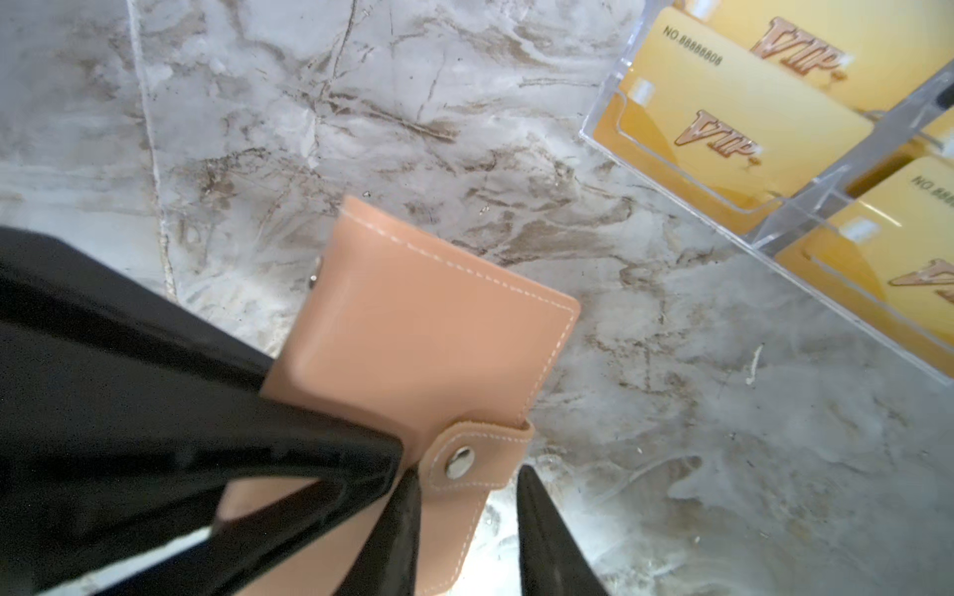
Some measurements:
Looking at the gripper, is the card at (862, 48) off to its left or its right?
right
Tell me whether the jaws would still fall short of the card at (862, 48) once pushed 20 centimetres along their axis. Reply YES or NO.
NO
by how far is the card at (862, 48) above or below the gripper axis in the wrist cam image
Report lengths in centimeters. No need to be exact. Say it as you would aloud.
up: eleven centimetres
